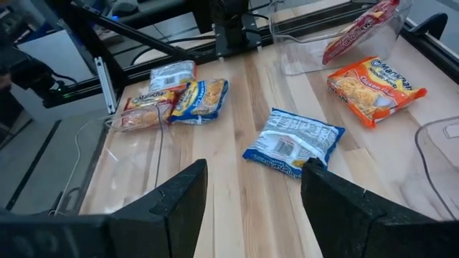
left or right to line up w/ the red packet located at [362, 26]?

right

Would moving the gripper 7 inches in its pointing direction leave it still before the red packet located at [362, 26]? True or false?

true

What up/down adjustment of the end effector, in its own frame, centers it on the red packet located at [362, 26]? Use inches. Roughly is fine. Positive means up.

+3

